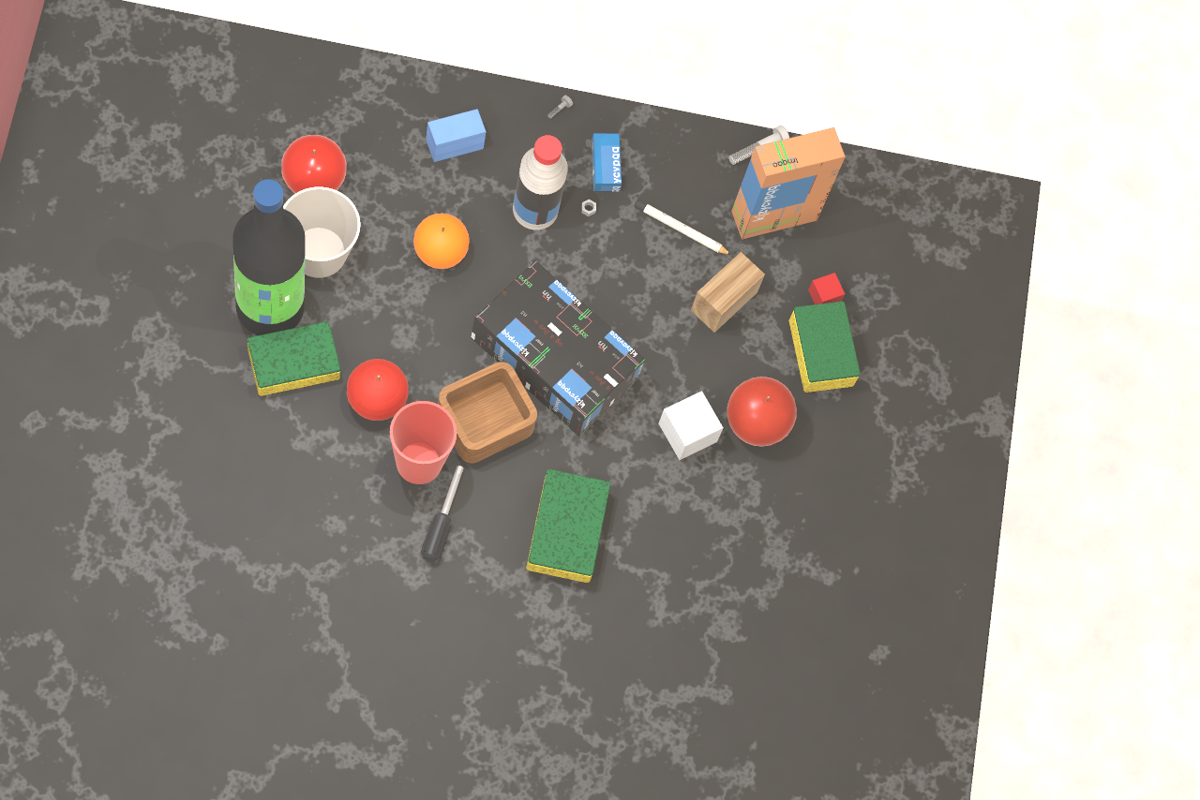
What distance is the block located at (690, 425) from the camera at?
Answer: 2.98 meters
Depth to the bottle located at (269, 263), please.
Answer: 2.83 meters
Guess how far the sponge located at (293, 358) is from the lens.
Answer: 2.97 meters
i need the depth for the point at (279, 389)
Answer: 2.98 meters
